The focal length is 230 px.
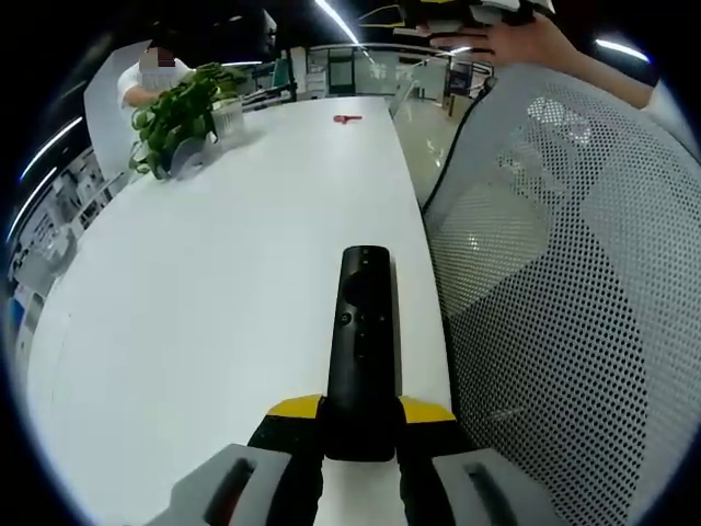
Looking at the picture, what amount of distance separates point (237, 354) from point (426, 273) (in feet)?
0.53

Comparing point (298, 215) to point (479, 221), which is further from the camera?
point (298, 215)

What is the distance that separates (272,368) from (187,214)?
29.2 centimetres

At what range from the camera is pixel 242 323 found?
6.20 inches

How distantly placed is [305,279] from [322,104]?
1.10 metres

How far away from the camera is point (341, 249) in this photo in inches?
8.09

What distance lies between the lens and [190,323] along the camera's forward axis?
6.09 inches

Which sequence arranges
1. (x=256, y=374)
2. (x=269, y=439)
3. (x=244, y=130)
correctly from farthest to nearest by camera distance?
(x=244, y=130) > (x=256, y=374) > (x=269, y=439)

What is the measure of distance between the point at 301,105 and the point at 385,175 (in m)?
1.03

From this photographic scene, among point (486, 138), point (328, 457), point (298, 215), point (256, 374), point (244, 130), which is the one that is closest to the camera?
point (328, 457)

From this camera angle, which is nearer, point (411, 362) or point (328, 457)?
point (328, 457)

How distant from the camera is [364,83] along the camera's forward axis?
4.67m

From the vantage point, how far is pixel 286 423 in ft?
0.25

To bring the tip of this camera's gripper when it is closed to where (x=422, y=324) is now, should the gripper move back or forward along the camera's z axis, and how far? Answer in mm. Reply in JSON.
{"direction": "forward", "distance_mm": 32}

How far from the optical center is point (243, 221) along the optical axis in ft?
0.79

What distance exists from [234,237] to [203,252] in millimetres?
41

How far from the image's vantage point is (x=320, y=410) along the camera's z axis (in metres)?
0.09

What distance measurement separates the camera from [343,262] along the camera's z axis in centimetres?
16.3

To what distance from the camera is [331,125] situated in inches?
20.49

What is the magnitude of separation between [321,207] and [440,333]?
18.4cm

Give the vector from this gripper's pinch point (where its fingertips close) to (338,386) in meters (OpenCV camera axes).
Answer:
(-0.010, 0.004, -0.013)

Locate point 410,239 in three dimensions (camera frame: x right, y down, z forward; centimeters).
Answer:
(4.4, -4.0, 21.3)

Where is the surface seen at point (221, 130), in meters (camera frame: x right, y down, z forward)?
(-0.364, -0.388, 0.418)

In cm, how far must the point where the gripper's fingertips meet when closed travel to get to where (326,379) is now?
2.4

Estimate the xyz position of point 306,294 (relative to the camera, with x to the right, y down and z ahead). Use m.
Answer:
(-0.044, 0.010, 0.175)

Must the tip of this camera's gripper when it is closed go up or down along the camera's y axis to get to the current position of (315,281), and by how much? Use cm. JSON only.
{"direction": "up", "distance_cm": 5.1}

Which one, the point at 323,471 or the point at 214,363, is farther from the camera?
the point at 214,363
